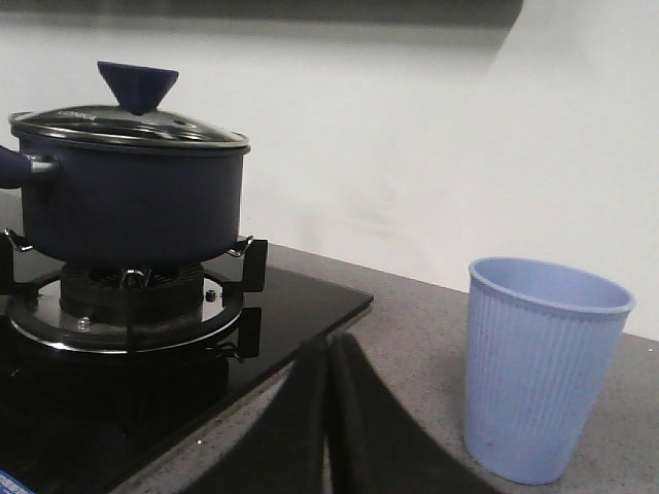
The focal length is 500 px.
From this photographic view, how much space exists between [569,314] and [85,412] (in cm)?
26.1

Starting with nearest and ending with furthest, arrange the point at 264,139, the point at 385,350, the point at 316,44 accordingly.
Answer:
the point at 385,350, the point at 316,44, the point at 264,139

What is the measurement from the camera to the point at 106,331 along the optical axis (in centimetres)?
36.0

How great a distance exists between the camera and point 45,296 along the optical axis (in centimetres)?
40.3

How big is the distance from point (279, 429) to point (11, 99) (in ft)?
3.303

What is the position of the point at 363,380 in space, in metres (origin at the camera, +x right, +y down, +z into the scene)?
(0.005, 0.024, 0.084)

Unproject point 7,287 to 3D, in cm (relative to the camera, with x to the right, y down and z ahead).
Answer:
(-25.4, 4.0, 39.7)

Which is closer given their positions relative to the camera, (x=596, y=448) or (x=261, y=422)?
(x=261, y=422)

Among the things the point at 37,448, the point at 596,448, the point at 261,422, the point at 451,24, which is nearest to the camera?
the point at 261,422

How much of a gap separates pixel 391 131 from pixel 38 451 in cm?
45.7

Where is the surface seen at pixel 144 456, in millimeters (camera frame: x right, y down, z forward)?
(-95, 111, 256)

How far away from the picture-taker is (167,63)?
71.5 cm

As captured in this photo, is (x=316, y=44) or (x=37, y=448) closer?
(x=37, y=448)

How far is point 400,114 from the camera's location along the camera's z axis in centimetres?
57.8

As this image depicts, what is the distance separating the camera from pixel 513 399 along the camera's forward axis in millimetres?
255

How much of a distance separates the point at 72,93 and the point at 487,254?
0.681 metres

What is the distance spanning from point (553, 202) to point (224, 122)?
0.424 metres

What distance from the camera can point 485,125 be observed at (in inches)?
21.22

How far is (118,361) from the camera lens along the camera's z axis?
0.341 metres

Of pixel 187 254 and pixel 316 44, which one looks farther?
pixel 316 44

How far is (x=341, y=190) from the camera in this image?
623 millimetres

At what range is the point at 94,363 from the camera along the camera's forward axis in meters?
0.335

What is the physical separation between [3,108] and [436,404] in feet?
2.986
